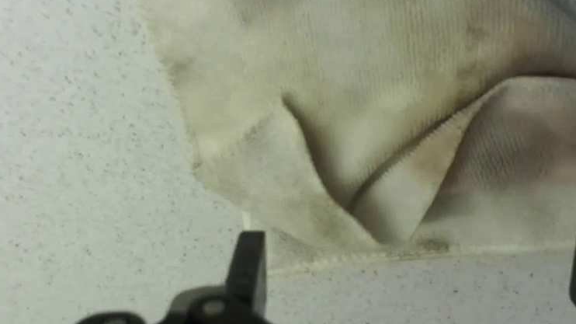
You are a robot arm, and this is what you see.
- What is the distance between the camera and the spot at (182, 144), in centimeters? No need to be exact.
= 29
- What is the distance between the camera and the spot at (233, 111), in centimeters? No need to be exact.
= 27
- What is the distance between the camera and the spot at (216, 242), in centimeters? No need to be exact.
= 32
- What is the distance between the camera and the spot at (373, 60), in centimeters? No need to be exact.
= 24
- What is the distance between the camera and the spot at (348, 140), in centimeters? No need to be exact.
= 26
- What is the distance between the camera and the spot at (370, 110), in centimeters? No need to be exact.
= 25
